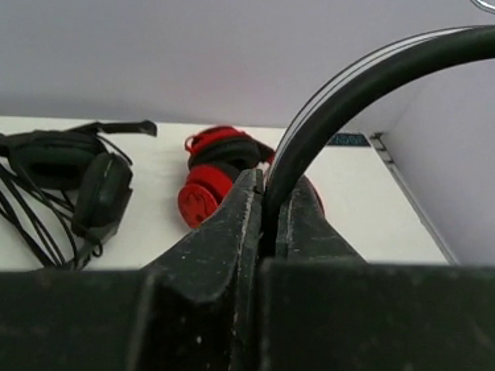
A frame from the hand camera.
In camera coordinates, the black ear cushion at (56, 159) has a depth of 509 mm.
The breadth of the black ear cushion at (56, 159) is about 78 mm.
